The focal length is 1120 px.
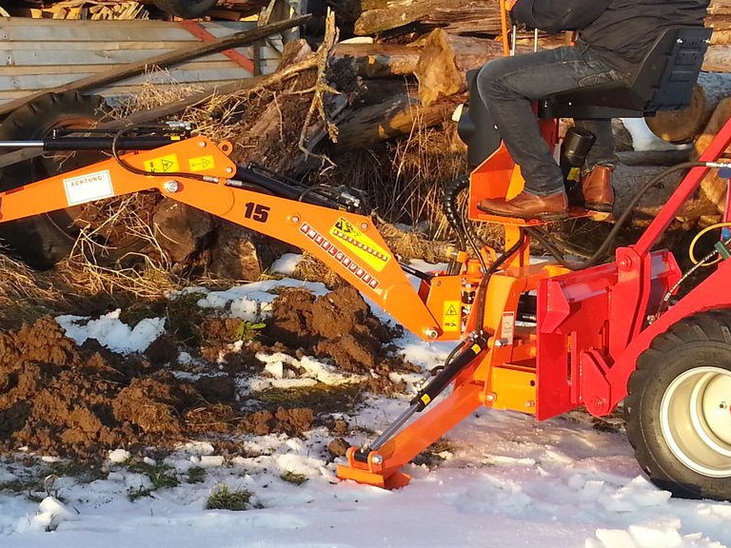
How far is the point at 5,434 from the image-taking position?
5.41m

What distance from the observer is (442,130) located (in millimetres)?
10614

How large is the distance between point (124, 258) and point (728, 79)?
5.39 m

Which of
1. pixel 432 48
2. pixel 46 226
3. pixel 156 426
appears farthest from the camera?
pixel 432 48

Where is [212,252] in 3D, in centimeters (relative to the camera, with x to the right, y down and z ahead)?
(-117, -16, 856)

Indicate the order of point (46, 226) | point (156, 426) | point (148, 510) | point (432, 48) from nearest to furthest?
point (148, 510), point (156, 426), point (46, 226), point (432, 48)

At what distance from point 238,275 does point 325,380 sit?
213cm

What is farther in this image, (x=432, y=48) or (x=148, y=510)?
(x=432, y=48)

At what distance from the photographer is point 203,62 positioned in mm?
10175

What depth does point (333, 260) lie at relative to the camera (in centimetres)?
560

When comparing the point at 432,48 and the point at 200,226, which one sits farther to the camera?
the point at 432,48

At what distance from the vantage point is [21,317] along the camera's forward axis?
7349 mm

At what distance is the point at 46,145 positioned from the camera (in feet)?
19.0

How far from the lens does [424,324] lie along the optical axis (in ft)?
18.4

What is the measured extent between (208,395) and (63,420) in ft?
3.04

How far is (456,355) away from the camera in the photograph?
528cm

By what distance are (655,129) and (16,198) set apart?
230 inches

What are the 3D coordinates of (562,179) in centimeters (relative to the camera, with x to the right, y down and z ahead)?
(93, -45, 529)

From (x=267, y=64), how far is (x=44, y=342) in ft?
17.0

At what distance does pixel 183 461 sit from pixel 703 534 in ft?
7.78

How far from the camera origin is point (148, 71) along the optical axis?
968 cm

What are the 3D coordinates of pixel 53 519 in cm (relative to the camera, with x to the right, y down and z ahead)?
(-125, 99, 449)

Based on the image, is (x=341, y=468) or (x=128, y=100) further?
(x=128, y=100)
